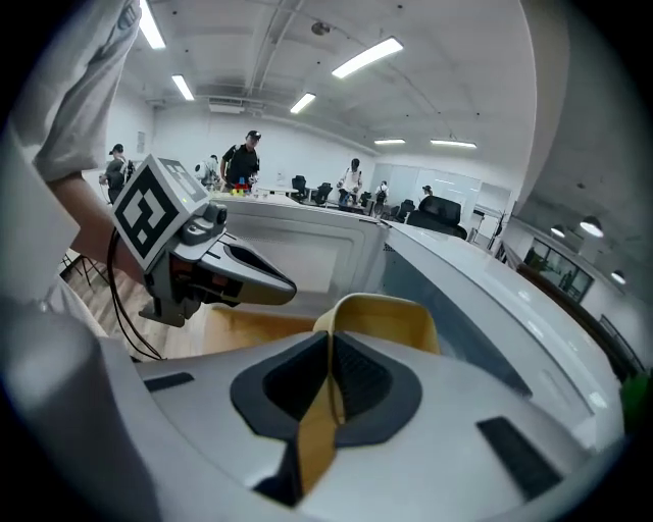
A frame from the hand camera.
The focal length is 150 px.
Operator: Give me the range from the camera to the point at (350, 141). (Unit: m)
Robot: 4.72
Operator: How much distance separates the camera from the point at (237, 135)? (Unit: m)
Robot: 3.41
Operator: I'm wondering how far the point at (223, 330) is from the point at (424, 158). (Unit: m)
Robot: 6.05
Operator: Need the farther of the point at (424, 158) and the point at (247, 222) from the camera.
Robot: point at (424, 158)
